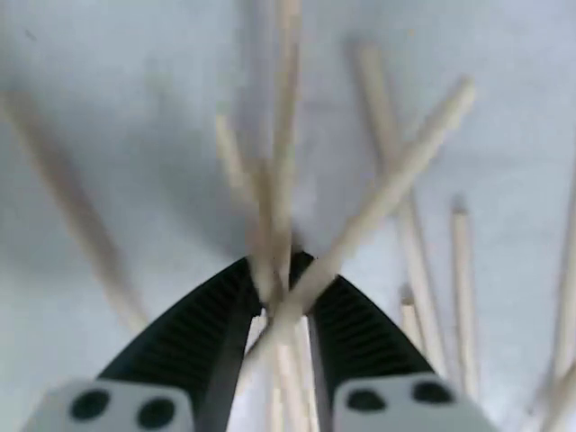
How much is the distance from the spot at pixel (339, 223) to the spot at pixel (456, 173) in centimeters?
They're about 4cm apart.
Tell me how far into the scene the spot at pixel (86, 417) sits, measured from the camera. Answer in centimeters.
About 7cm from the camera.
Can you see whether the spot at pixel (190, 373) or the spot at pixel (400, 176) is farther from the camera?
the spot at pixel (400, 176)
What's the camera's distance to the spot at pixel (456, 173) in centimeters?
Estimated at 12cm.
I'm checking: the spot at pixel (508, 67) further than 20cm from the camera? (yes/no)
No
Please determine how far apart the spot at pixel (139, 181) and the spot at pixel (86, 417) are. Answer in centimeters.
Roughly 7cm.
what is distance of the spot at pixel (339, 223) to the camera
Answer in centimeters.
Roughly 13cm.
